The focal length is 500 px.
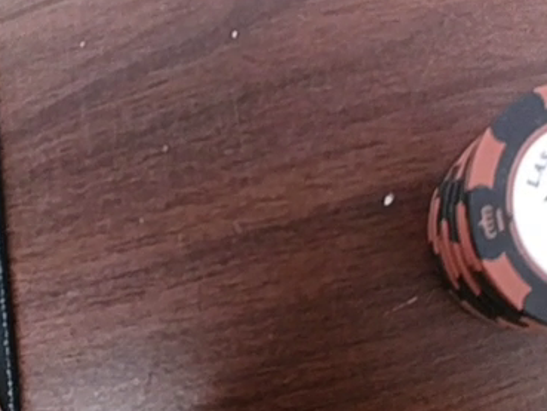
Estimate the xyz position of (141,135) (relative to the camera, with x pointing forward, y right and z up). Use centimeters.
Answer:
(10.4, -2.8, 1.5)

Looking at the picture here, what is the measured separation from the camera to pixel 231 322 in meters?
0.098

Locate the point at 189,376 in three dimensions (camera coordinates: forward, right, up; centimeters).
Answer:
(9.8, -1.8, -3.5)

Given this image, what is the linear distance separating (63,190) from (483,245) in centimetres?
8.6

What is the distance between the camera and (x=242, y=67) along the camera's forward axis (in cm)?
10.3

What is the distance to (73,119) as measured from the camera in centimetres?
10.6

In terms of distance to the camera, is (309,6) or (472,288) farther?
(309,6)

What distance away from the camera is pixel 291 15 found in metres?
0.104

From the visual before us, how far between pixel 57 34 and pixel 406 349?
0.106 m

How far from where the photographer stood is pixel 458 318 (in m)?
0.093

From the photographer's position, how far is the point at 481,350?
9.2 centimetres

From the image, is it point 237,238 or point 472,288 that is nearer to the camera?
point 472,288

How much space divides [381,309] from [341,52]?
0.174 feet

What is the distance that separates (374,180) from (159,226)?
4.4 centimetres

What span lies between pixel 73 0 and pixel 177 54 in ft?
0.109

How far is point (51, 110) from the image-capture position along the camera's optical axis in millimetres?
107

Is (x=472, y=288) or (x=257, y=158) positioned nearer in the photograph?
(x=472, y=288)

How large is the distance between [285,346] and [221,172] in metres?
0.037

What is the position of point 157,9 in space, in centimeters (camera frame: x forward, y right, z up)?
(10.7, -2.7, 4.4)

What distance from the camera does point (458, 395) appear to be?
9.2cm

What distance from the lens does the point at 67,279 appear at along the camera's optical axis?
10.3 cm
